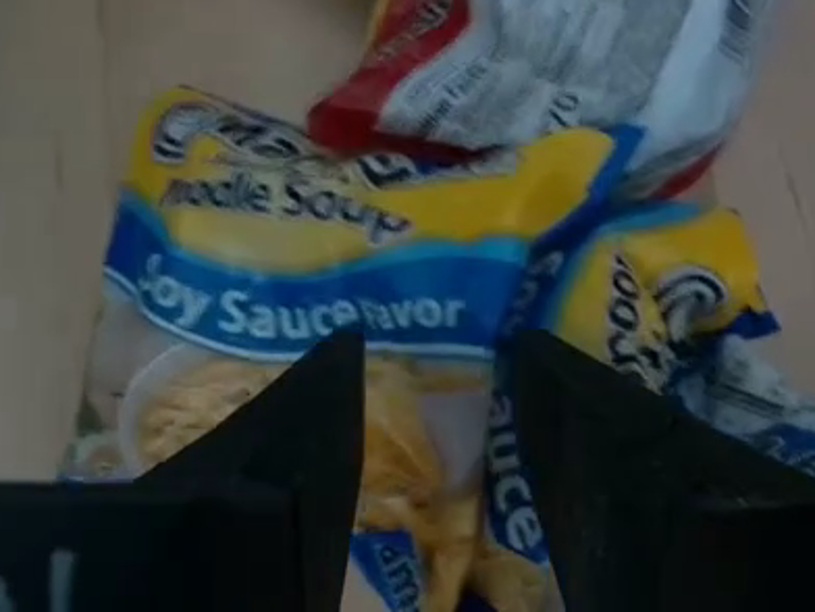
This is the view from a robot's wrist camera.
Question: Check whether the blue-and-yellow packet @ (321, 288) sits less than 5 centimeters away from the jaw tips.
a: No
b: Yes
Answer: b

